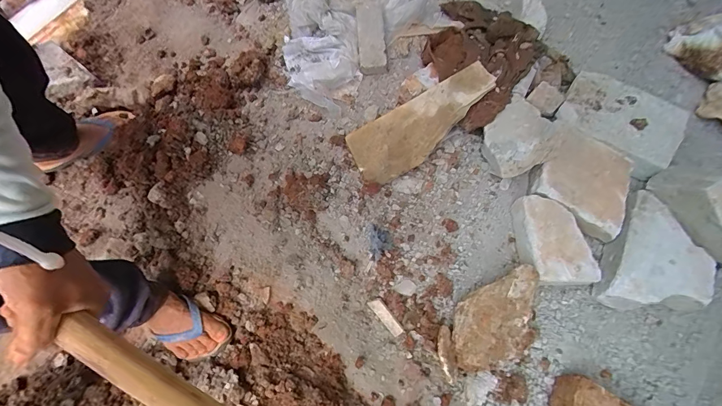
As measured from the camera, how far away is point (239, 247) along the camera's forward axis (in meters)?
0.830

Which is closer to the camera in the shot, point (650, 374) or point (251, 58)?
point (650, 374)

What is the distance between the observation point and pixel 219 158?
2.949 ft

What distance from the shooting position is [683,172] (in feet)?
2.529

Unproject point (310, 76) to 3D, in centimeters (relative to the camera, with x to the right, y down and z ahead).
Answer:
(-13.1, -32.6, 90.8)

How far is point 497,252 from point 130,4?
1.326 meters

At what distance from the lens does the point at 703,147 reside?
0.934 meters

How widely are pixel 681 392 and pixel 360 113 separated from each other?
3.032ft

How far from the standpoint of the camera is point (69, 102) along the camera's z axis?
918mm

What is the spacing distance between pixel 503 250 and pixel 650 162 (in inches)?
15.92

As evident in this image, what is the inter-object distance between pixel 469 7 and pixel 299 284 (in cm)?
91.0

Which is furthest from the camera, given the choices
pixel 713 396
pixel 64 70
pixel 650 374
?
pixel 64 70

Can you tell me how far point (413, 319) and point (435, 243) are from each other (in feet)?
0.601

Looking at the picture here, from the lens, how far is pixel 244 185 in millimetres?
884

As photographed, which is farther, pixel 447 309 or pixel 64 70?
pixel 64 70

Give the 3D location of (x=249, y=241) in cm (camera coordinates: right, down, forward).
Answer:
(-26.3, 9.2, 83.4)

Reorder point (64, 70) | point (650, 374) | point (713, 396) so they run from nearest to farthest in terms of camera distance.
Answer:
point (713, 396) < point (650, 374) < point (64, 70)

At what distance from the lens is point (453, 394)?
71.6 centimetres

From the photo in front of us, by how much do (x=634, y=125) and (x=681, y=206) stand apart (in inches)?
8.82

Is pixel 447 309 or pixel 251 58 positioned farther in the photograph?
pixel 251 58

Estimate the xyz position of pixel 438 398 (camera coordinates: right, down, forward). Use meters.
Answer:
(0.158, 0.401, 0.721)

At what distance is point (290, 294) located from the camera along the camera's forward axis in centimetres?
78.9

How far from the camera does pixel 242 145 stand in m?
0.900
